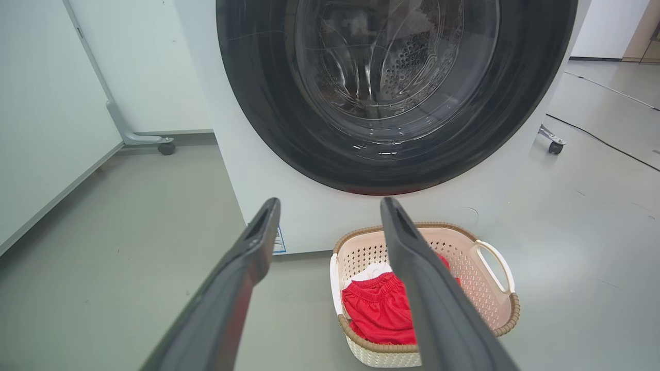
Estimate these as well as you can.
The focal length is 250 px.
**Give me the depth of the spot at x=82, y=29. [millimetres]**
893 mm

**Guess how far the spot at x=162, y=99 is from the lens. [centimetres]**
111.2 cm

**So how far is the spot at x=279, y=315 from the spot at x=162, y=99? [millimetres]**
1112 mm

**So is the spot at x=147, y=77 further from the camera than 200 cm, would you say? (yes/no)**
no

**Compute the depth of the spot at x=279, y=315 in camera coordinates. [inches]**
21.8 in

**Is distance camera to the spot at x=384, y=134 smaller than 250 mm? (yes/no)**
no

